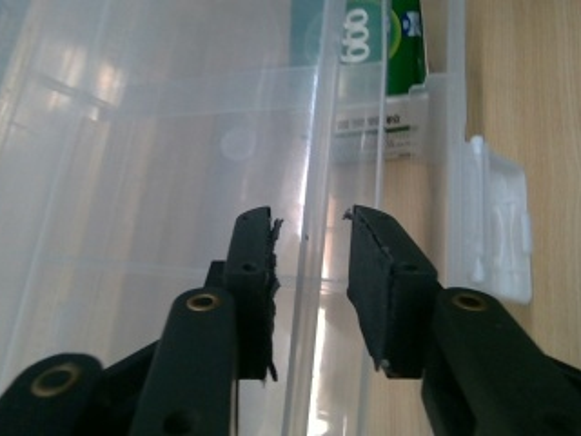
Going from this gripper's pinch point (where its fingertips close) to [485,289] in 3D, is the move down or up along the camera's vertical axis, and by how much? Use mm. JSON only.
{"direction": "down", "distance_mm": 21}

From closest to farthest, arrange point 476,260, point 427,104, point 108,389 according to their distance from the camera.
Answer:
point 108,389, point 476,260, point 427,104

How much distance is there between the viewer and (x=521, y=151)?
0.843ft

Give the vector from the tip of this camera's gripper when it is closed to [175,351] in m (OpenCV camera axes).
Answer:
(-0.022, 0.013, -0.054)

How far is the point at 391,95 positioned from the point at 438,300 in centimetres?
15.9

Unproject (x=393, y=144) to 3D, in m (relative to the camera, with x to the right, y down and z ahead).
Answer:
(0.064, -0.046, 0.249)

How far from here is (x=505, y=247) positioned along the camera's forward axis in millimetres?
194

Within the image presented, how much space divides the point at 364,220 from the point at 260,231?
0.086ft

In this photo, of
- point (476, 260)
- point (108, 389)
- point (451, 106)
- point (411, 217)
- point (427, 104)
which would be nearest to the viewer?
point (108, 389)

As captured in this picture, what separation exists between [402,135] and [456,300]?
7.02 inches

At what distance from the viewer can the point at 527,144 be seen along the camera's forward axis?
257mm

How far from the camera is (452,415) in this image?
6.5 cm

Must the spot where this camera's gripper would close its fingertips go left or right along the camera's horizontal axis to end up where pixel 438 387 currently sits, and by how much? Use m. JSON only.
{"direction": "right", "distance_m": 0.022}

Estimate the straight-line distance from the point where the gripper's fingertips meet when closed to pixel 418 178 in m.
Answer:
0.180

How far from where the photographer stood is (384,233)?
91mm

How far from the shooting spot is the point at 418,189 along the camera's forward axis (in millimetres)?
268

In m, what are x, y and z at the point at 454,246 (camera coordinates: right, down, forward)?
(0.067, 0.011, 0.163)

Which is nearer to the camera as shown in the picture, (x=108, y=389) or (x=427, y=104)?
(x=108, y=389)

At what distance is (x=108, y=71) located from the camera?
0.283m

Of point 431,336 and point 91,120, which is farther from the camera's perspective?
point 91,120

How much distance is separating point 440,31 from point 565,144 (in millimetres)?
115

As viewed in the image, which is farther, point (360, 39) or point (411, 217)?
point (411, 217)

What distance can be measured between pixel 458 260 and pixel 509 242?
5.1 cm

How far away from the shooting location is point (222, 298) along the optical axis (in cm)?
7.3

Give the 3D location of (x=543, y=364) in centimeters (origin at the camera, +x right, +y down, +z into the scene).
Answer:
(3.7, 2.1, 5.9)

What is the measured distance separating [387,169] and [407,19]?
9.7 centimetres

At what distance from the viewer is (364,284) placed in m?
0.094
